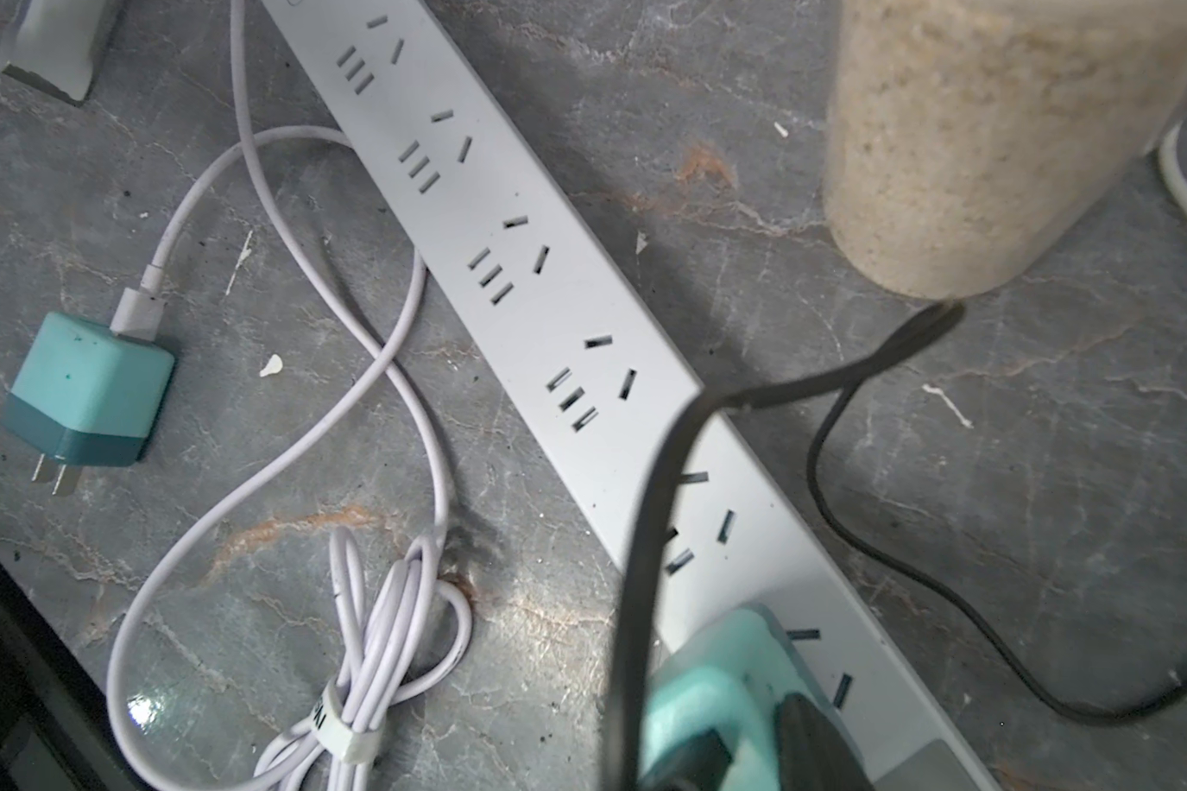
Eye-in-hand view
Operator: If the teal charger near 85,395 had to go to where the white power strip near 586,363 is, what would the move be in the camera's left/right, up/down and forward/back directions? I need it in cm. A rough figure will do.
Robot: right 17, up 1, back 2
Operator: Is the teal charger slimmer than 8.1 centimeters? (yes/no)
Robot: Yes.
